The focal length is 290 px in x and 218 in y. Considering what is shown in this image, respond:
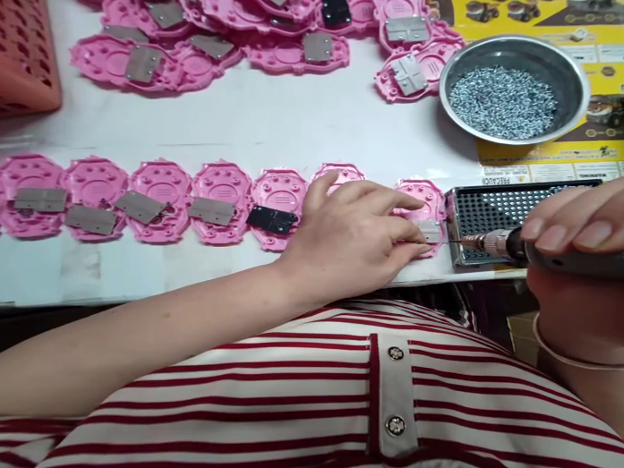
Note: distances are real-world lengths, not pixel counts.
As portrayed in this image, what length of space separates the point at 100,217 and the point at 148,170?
0.067 metres

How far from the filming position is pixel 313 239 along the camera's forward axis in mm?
198

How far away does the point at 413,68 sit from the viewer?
26.3 cm

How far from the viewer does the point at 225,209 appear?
0.898ft

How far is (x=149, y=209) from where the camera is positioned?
28.9cm

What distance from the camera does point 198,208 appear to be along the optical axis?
28.1cm

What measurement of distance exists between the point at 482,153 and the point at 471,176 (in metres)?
0.035

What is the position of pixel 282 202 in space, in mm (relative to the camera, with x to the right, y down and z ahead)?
(-25, -38, 278)

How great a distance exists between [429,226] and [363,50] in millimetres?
237

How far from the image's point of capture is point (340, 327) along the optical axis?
183 millimetres

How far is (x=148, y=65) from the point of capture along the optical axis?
299 mm

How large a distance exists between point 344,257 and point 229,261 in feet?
0.460

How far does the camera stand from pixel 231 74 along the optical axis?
30.9 centimetres

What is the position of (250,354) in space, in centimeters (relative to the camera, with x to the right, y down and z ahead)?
(-3.3, 8.9, 16.8)

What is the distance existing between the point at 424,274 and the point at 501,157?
0.167 m

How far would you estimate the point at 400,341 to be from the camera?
0.175m

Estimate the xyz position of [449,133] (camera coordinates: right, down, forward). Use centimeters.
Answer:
(13.2, -12.9, 26.4)
